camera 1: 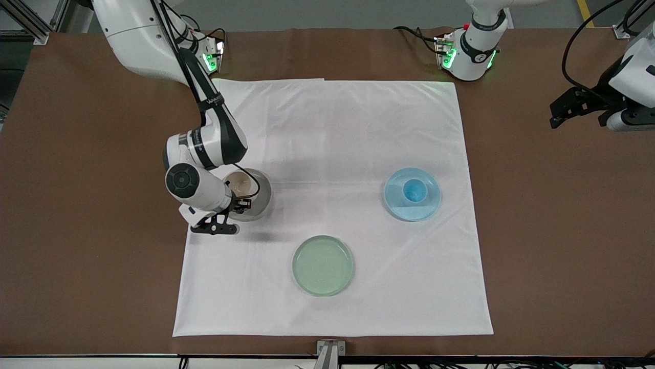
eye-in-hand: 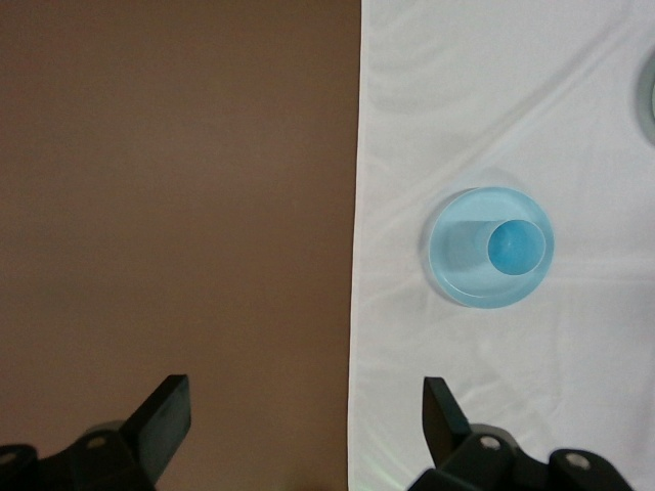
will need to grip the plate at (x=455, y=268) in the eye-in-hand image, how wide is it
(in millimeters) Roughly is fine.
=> 192 mm
